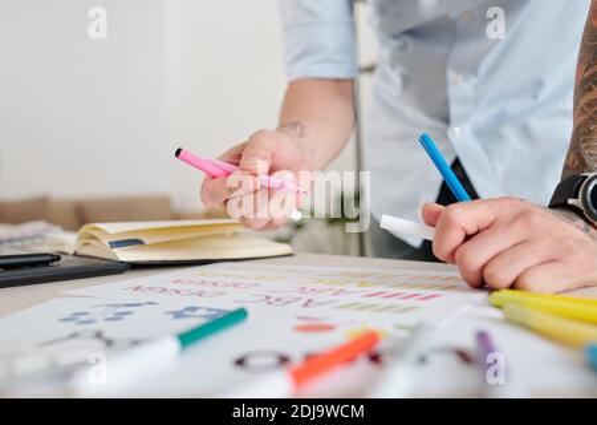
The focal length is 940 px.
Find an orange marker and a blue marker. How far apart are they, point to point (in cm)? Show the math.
Orange marker: at (304, 371), depth ≈ 59.8 cm
Blue marker: at (445, 169), depth ≈ 88.5 cm
Gap across the image ≈ 19.6 cm
Depth gap = 88.5 − 59.8 = 28.7 cm
Distance = √(gap across the image² + depth gap²) = √(19.6² + 28.7²) = 34.8 cm
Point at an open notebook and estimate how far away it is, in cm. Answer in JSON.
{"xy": [174, 241], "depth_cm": 113.9}
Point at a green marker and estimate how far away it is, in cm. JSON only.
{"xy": [147, 357], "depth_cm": 62.2}
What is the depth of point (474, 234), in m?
0.84
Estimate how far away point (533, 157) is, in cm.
125.2
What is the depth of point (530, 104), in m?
1.24
